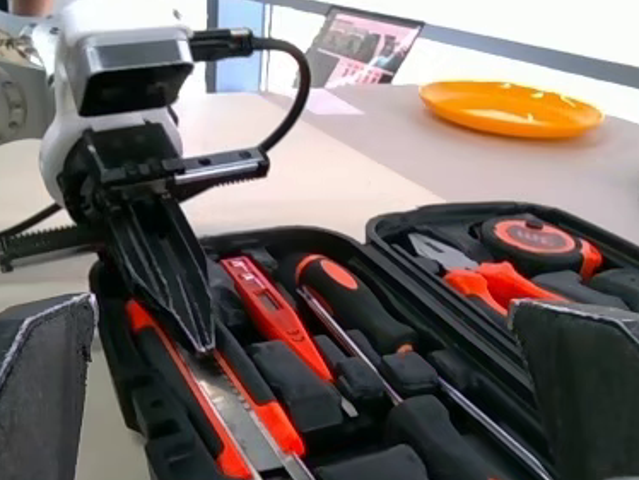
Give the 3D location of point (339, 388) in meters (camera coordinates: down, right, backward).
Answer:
(0.055, 0.007, -0.251)

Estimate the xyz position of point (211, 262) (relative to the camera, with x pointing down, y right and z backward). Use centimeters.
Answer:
(1.0, -5.2, -32.4)

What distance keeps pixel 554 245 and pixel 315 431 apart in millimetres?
212

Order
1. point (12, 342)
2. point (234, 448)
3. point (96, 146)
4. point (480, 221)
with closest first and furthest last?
point (12, 342) → point (234, 448) → point (96, 146) → point (480, 221)

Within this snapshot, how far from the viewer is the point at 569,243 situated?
39.1 cm

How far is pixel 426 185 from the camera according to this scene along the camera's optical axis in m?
0.544

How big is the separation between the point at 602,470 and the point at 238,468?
144mm

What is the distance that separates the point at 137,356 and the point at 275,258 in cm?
12.5

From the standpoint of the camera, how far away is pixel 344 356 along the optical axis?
280 mm

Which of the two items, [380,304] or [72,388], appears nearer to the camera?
[72,388]

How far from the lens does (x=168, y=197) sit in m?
0.276

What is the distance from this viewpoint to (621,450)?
7.6 centimetres

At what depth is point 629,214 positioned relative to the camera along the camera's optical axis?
537mm

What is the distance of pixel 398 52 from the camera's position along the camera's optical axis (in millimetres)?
1066

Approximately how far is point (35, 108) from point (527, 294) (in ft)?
0.818

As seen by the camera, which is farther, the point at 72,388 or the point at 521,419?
the point at 521,419

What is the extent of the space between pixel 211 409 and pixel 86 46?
131 mm

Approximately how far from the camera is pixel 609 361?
7.9 centimetres

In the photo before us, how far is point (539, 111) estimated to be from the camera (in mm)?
784

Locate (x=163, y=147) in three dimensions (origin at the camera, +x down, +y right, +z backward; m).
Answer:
(-0.037, -0.063, -0.271)

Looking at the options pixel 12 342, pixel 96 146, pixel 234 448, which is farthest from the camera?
pixel 96 146

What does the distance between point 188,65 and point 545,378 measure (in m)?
0.188

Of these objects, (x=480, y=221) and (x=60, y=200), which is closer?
(x=60, y=200)
